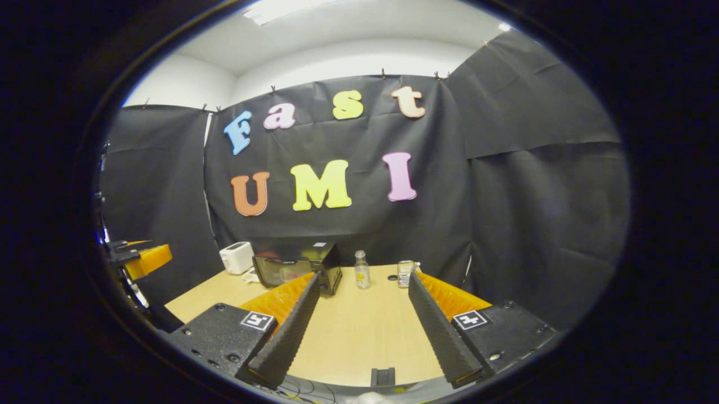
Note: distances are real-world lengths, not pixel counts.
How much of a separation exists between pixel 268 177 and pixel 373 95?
914 mm

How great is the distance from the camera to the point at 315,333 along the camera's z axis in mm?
400

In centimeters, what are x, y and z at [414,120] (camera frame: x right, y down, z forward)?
(34.0, -61.8, 97.2)

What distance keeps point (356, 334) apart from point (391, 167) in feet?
2.997

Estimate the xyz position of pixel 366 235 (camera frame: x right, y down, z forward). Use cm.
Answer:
(3.4, 18.8, 100.5)

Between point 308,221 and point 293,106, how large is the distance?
34.93 inches

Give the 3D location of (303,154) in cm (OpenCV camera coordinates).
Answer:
(-34.7, -36.6, 100.5)

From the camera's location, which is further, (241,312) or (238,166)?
(238,166)

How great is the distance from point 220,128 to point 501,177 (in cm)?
177.9

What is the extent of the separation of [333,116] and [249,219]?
2.982 ft

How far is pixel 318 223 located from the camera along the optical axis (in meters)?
1.021

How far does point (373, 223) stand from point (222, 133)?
1278 millimetres

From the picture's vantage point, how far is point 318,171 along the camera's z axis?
1007 mm

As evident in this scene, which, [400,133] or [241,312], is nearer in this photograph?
[241,312]

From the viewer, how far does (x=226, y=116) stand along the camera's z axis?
872 mm

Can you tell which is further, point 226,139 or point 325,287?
point 226,139

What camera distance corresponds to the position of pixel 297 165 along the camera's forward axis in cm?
100.9

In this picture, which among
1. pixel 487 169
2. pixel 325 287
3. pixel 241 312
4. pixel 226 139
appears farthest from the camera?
pixel 226 139

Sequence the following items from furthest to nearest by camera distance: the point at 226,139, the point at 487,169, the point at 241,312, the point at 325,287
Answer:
the point at 226,139, the point at 487,169, the point at 325,287, the point at 241,312

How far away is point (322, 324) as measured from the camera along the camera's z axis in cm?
45.0

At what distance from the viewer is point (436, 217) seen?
3.222 ft

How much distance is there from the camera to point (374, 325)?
1.426 feet

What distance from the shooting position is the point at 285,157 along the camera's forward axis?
1006mm
